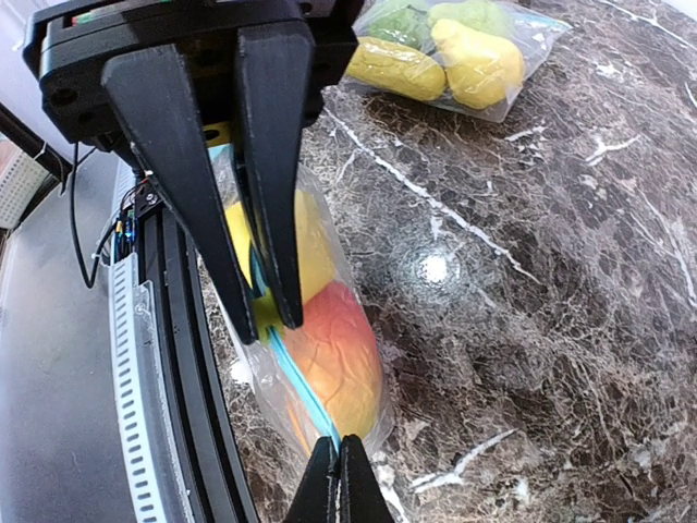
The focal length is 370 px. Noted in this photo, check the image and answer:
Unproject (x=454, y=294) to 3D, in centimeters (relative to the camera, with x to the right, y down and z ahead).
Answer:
(7.8, 2.2, 24.3)

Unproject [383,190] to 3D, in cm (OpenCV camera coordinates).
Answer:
(3.8, -5.9, 30.2)

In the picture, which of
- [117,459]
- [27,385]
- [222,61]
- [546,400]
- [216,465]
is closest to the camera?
[222,61]

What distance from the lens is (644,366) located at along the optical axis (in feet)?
0.570

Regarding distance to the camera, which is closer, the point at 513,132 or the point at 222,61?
the point at 222,61

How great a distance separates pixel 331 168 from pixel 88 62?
277 millimetres

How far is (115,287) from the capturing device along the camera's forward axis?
0.369 metres

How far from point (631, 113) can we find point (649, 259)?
0.496 feet

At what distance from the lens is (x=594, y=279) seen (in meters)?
0.211

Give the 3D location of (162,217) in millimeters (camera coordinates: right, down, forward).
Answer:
(-201, -51, 393)

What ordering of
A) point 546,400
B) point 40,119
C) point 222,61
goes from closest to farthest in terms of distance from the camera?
point 222,61 < point 546,400 < point 40,119

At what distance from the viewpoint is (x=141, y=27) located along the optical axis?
0.068 metres

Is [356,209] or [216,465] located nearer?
[216,465]

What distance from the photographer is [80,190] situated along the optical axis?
0.527m

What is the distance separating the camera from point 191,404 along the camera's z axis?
273mm

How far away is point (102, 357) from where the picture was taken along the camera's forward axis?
330mm

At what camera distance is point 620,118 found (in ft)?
0.825

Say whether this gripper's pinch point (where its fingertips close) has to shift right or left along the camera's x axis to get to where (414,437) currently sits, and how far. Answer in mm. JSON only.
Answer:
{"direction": "right", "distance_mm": 47}

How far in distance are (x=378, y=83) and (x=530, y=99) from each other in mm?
145

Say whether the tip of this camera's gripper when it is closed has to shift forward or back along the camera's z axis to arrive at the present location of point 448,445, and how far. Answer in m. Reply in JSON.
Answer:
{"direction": "forward", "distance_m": 0.107}

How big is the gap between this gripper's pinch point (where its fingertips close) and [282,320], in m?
0.040

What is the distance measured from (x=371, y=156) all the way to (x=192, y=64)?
253mm

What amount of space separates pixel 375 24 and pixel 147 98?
0.314 m

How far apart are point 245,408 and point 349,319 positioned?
14.7 cm

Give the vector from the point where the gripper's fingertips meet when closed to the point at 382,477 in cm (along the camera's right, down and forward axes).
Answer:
(2.7, 8.2, 11.1)

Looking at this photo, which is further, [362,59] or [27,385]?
[27,385]

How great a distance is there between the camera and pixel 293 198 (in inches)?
3.52
